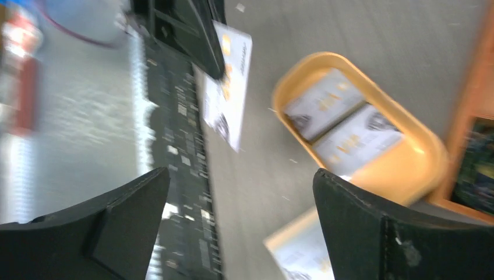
Question: If I push the tray located at 419,154 from its left side, will it move toward the centre or away from the centre of the photo?
Answer: away from the centre

Question: Which direction, right or left, would a camera pan that heads away from the tray located at 419,154?
Answer: left

